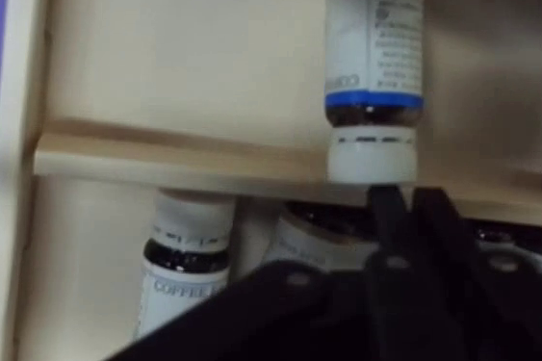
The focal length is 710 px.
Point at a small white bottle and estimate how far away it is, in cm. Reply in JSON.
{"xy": [187, 245], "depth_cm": 18.4}
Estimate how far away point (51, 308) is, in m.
0.20
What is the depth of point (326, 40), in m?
0.18
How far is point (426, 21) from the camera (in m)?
0.20
